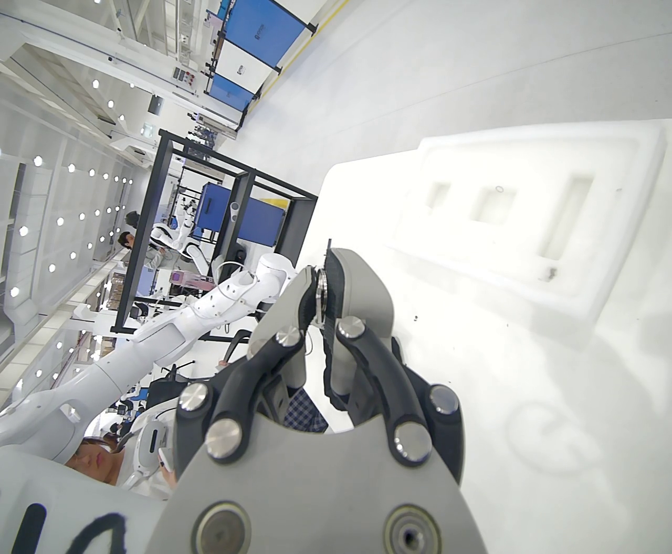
the foam tray at 530,152 depth from viewpoint: 301 millimetres
z offset point 234,106 from the key at 320,294: 5093 millimetres
3D dist the key at 320,294 to the foam tray at 530,152: 357 millimetres
deeper of point 255,368 and point 444,98: point 444,98
Distance (point 444,98, point 548,492): 1542 millimetres
point 525,201 camera range: 300 millimetres
d(point 93,322, point 234,106): 5121 millimetres
point 127,199 camera distance: 5353 millimetres
